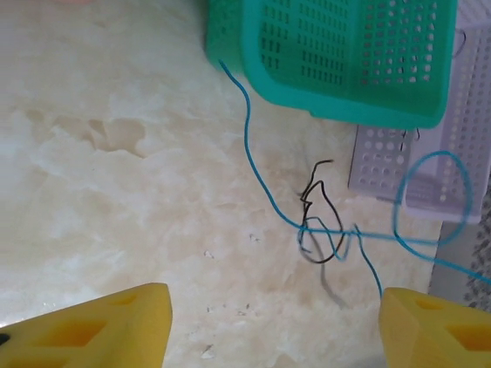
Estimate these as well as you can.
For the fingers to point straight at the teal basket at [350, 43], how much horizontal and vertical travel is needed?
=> Right: 8.6 cm, up: 3.8 cm.
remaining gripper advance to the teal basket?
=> Roughly 35.9 cm.
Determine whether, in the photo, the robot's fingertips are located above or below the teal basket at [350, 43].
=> Below.
